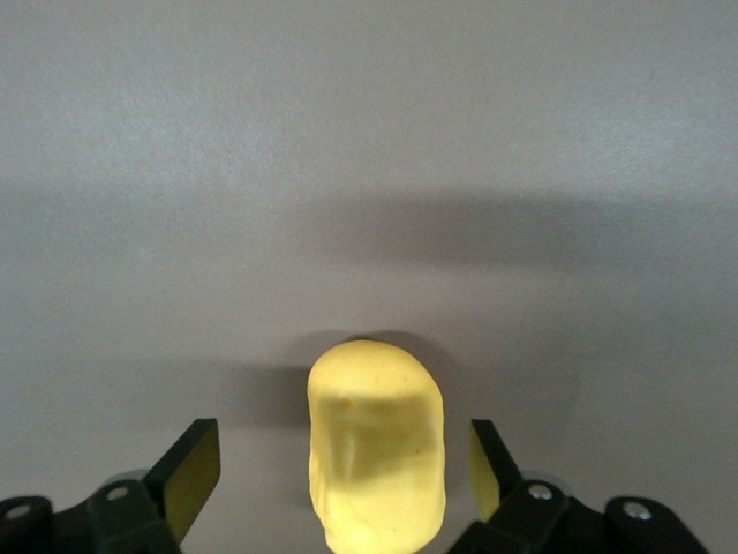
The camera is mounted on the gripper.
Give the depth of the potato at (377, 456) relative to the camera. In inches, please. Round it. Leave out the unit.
6

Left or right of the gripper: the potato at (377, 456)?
right

